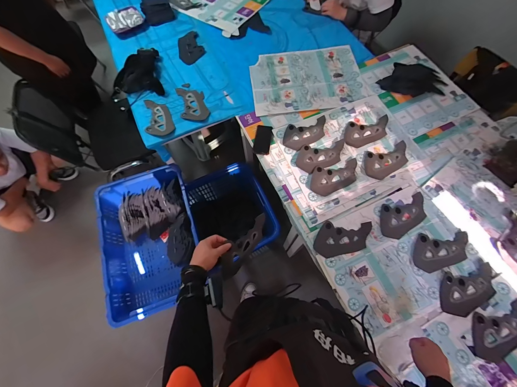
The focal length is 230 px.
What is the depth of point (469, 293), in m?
0.793
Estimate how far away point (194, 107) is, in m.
1.083
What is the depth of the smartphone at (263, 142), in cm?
101.3
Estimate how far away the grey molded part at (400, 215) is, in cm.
88.7
